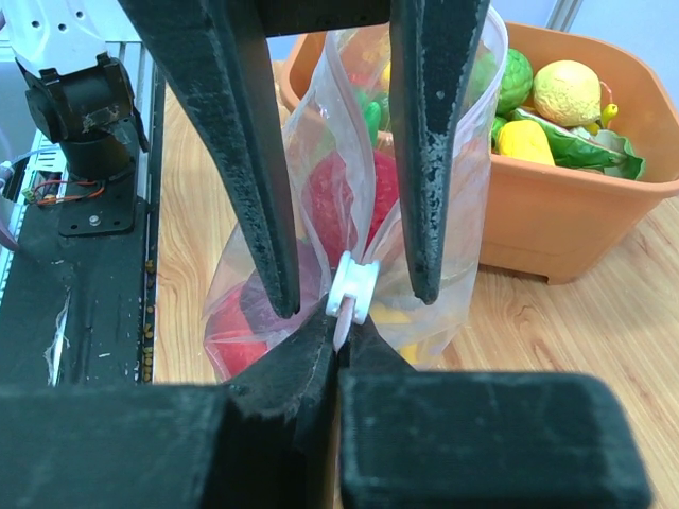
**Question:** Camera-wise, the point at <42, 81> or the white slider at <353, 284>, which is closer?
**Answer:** white slider at <353, 284>

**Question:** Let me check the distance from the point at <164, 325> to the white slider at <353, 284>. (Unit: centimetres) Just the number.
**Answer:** 35

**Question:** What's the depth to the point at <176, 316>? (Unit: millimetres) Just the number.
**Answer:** 431

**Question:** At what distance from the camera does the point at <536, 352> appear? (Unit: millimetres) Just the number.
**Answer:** 439

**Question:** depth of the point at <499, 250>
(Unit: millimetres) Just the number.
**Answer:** 453

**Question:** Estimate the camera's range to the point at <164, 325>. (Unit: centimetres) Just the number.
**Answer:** 42

